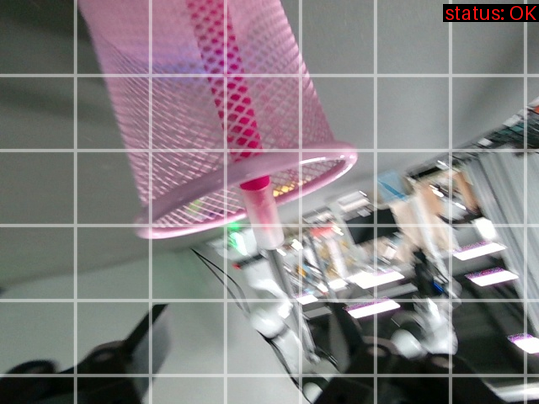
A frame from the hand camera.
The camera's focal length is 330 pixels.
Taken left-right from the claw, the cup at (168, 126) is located 0.8 in to the left.
